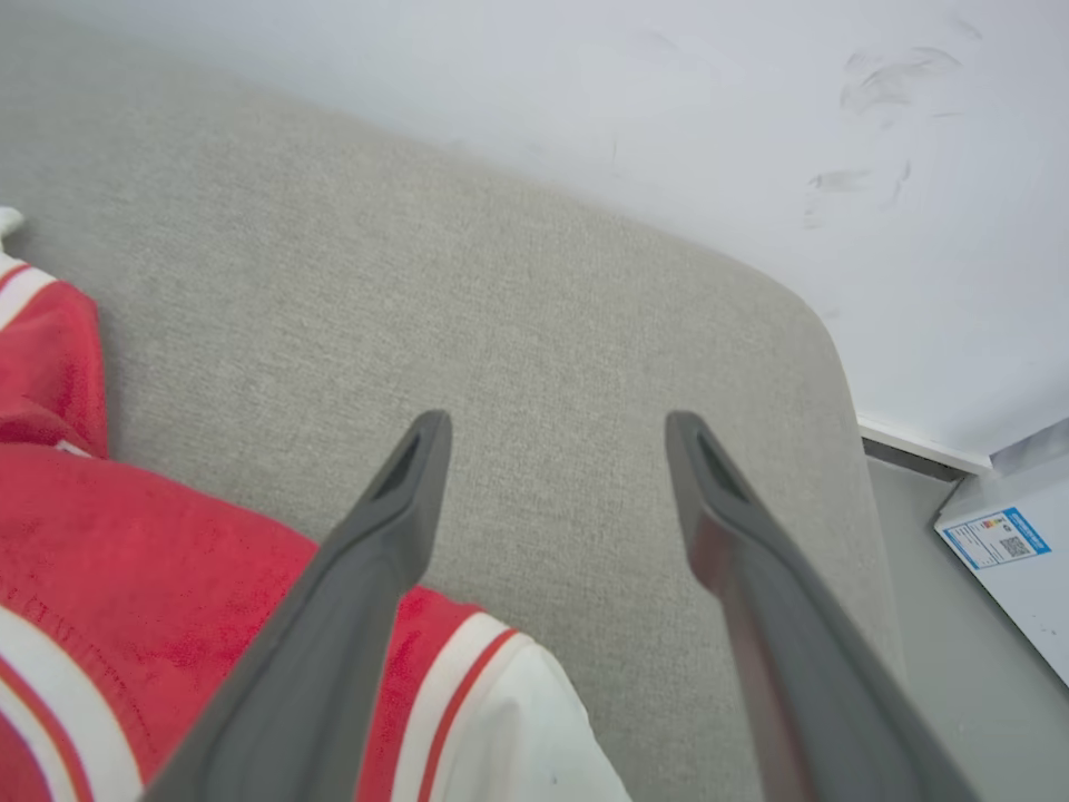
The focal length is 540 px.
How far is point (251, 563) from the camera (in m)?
0.166
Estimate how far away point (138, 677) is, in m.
0.143
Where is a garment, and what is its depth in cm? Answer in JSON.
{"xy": [61, 586], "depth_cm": 14.0}
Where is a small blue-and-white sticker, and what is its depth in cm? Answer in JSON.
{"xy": [997, 538], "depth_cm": 74.5}
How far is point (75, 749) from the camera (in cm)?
13.1
